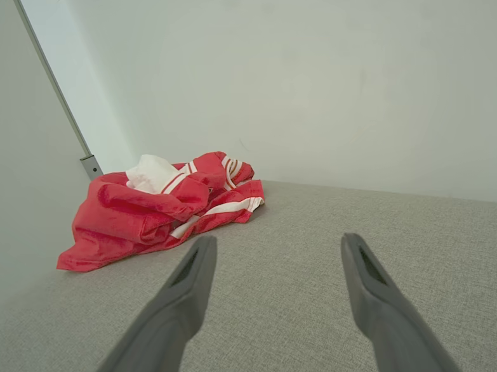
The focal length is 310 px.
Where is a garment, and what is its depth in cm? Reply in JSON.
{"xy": [160, 203], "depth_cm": 36.0}
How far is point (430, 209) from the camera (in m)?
0.347
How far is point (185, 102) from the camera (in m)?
0.777
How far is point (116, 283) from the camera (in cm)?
33.4
